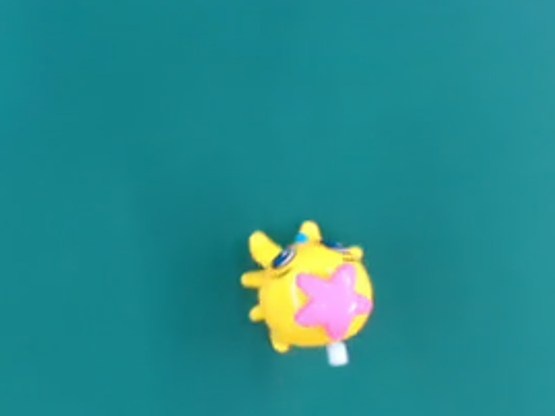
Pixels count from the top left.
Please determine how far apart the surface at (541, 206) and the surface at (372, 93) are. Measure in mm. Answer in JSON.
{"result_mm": 93}
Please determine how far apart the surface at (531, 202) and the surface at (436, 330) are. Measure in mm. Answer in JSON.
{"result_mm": 73}
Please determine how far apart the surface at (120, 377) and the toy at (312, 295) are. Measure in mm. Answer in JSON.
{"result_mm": 97}
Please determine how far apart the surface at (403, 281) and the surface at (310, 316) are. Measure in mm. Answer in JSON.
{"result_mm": 53}
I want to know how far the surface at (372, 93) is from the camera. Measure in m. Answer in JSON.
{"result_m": 0.439}
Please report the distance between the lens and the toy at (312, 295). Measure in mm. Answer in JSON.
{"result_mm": 408}
